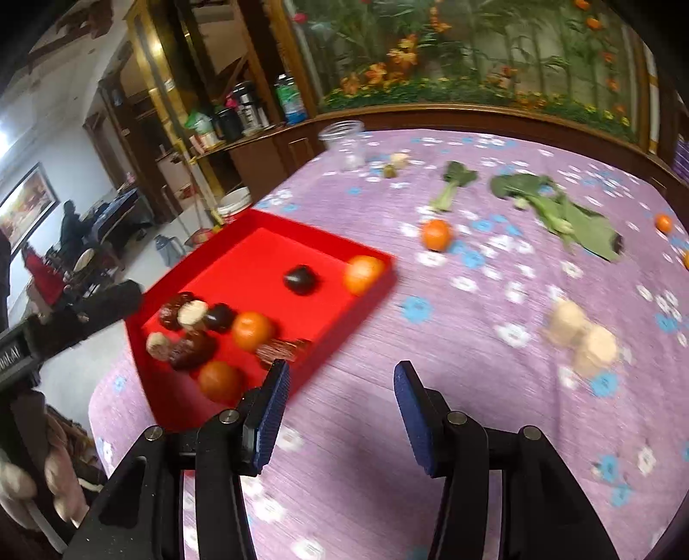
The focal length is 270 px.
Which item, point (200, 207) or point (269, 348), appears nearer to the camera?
point (269, 348)

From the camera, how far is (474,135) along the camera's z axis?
0.481 metres

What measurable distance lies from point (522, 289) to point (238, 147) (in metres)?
1.689

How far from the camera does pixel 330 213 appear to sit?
355 millimetres

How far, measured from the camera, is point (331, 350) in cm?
19.6

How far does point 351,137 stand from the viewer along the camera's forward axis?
40.1cm

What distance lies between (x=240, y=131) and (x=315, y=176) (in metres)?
1.350

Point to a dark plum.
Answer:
(300, 279)

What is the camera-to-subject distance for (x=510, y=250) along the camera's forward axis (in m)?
0.226

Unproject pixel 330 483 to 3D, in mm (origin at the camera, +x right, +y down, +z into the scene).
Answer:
(-6, 118, 137)

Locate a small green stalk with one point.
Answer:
[452, 181]

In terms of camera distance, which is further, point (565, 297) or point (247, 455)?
point (565, 297)

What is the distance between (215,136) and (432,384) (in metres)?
1.825

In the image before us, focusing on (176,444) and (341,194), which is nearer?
(176,444)

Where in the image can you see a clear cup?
(347, 144)

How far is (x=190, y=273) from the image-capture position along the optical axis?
309mm

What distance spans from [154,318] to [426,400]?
33.3 centimetres

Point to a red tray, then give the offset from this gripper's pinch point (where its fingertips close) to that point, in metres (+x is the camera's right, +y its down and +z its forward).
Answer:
[375,280], offset (0.026, -0.049, 0.073)

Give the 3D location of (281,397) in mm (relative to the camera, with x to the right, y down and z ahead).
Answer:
(-24, 41, 101)

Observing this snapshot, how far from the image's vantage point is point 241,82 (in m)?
1.326

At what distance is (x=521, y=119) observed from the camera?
74.5 centimetres
